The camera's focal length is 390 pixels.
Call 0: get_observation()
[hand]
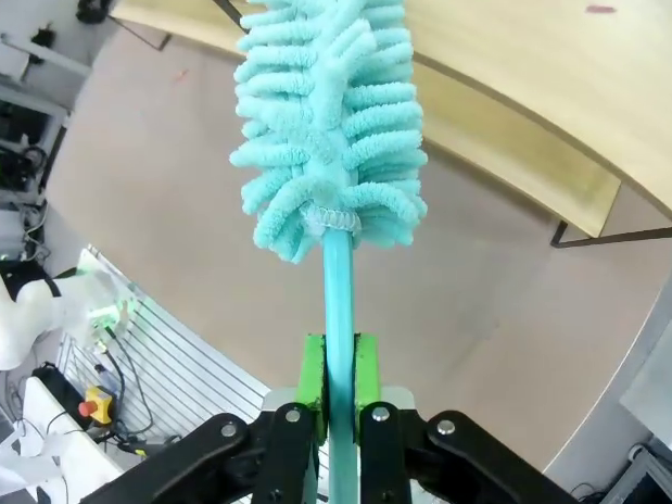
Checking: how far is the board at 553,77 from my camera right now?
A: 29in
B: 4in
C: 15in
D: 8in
D
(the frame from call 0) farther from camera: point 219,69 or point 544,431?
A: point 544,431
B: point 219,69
B
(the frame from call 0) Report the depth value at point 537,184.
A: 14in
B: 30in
A
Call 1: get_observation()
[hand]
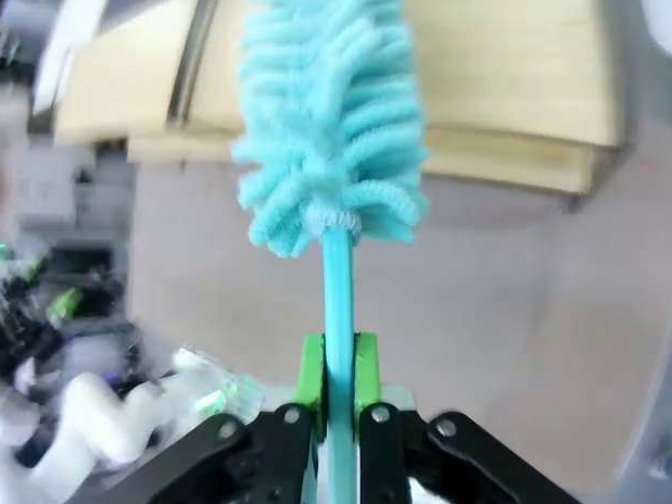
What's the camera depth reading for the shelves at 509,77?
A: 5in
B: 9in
B
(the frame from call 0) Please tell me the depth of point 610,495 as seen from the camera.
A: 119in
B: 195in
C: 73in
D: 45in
D
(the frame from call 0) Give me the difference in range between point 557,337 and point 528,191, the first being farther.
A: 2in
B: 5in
B
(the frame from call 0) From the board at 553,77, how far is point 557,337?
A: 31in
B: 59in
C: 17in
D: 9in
C
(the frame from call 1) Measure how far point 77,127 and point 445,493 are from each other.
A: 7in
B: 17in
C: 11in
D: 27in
D
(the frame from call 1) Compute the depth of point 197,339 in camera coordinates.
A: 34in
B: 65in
A
